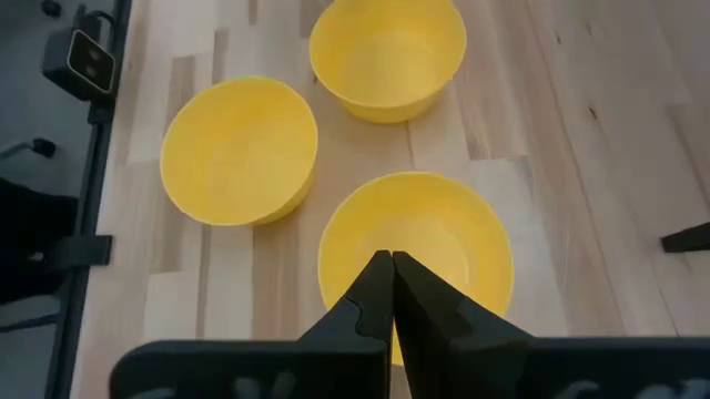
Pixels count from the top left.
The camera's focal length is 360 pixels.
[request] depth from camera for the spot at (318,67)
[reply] About 11.1 in
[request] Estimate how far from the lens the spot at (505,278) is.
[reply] About 8.4 in
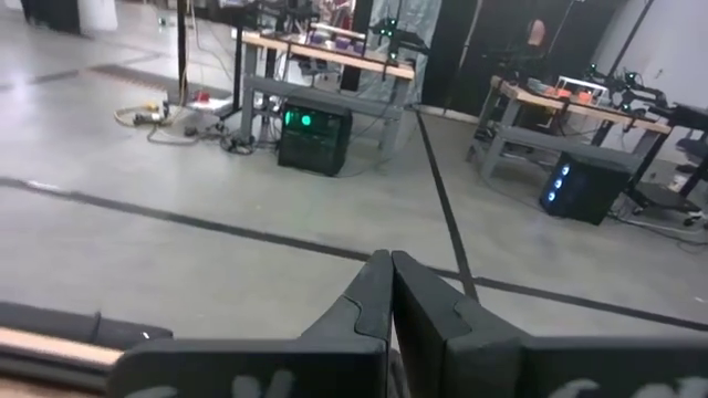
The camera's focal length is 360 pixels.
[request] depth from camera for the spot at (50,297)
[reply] About 53.0 in
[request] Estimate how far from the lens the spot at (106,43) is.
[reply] About 180.1 in
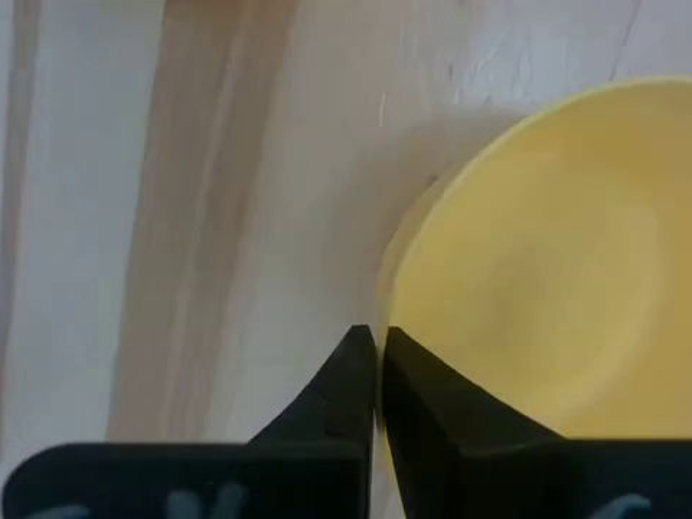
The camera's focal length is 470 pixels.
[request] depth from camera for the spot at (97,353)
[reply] About 6.4 in
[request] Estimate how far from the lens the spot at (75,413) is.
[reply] About 6.6 in
